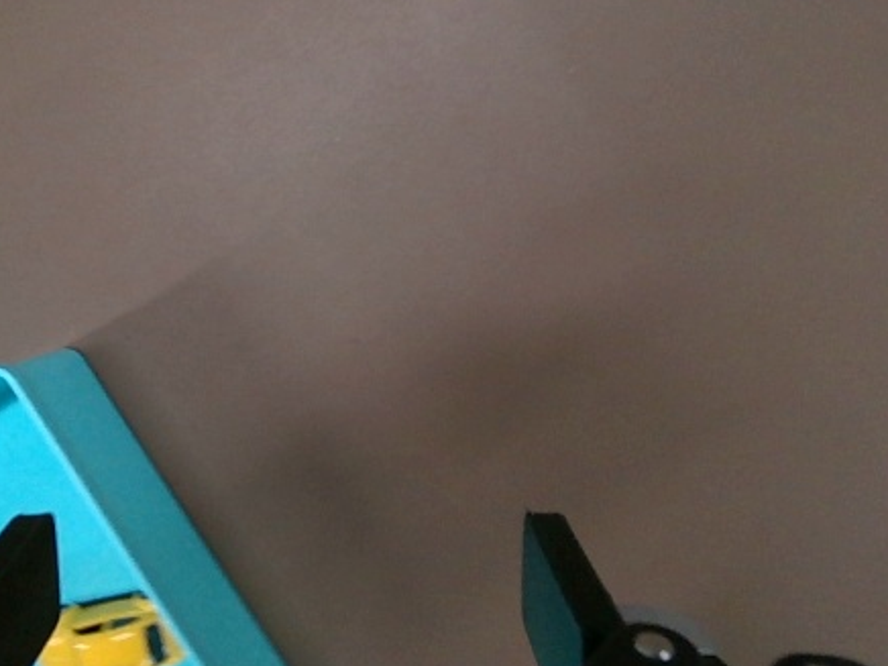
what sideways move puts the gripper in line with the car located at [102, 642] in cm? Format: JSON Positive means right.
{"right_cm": -13.9}
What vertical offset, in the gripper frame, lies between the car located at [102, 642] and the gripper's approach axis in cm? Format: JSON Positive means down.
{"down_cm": 22.0}
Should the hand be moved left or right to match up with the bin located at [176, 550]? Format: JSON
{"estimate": "left"}
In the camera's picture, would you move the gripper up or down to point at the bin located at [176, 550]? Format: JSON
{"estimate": "down"}
